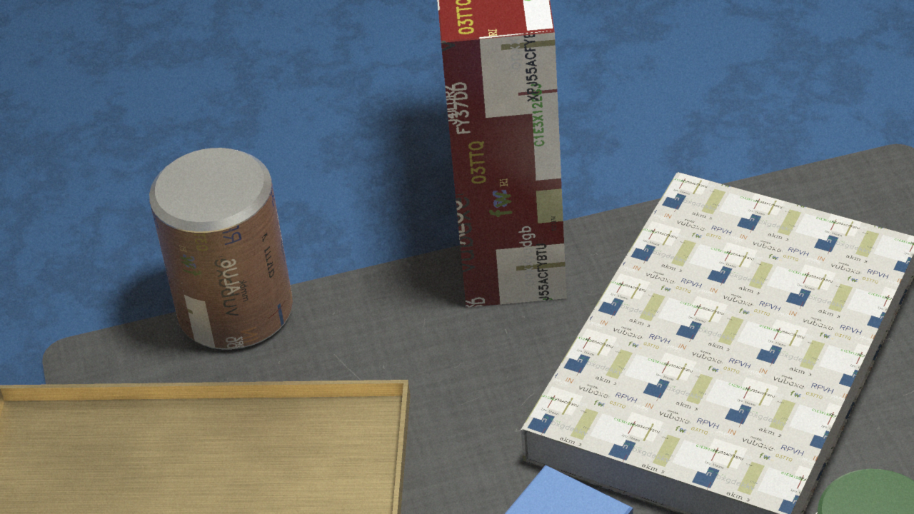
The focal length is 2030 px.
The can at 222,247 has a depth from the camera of 1.21 m.
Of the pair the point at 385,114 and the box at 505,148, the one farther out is the point at 385,114.
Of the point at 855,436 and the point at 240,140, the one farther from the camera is the point at 240,140.
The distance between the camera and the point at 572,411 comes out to 1.18 m.
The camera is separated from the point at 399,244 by 1.33 m.
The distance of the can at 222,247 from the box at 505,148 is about 0.18 m.
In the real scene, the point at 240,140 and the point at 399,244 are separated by 0.16 m, point to point.
